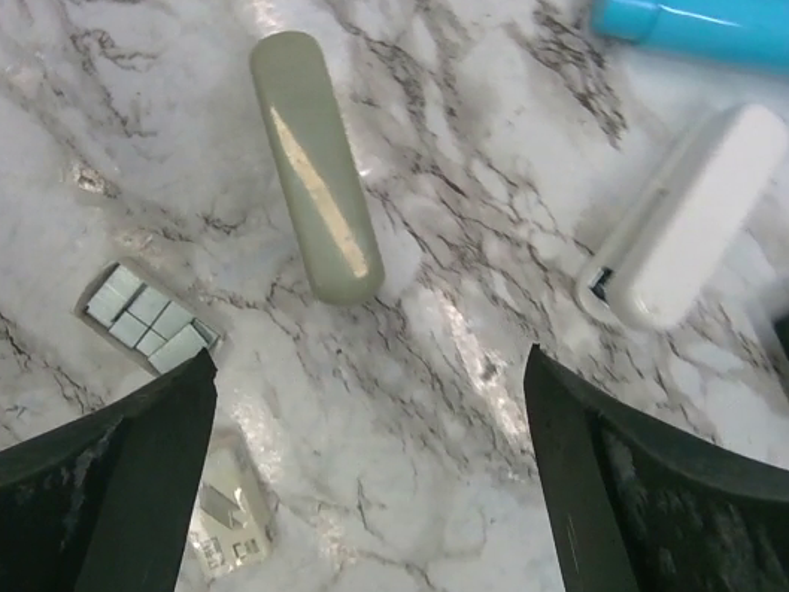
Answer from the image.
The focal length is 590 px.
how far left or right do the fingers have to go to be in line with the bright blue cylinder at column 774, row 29 Roughly 16.3 centimetres to the right.
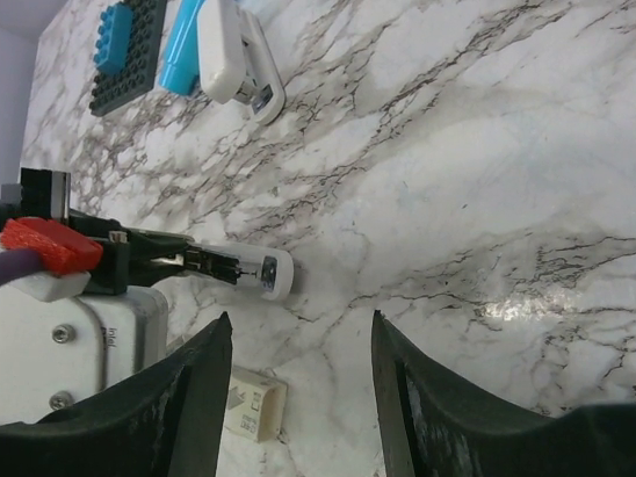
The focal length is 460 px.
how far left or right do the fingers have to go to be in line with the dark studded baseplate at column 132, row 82 Roughly 17.8 centimetres to the left.
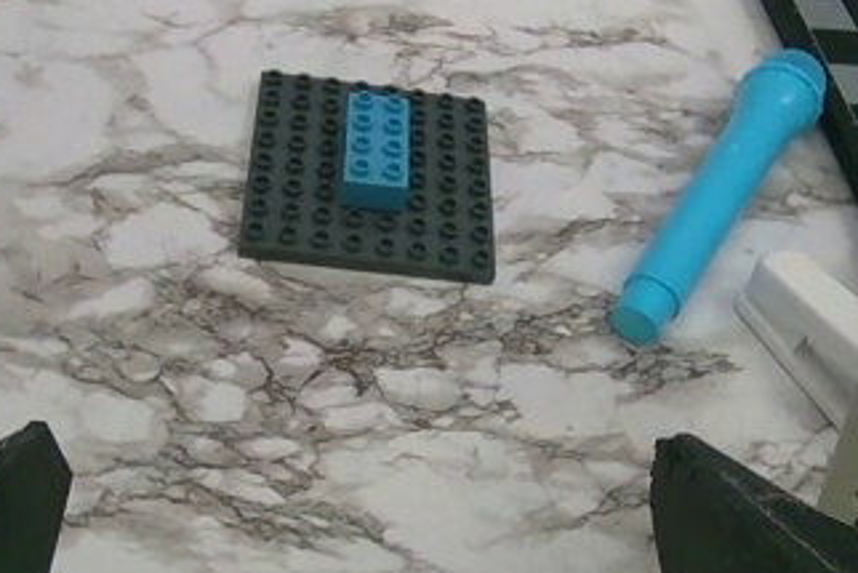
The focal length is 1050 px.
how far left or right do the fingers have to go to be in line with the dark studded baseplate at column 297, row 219 Roughly 4.3 centimetres to the left.
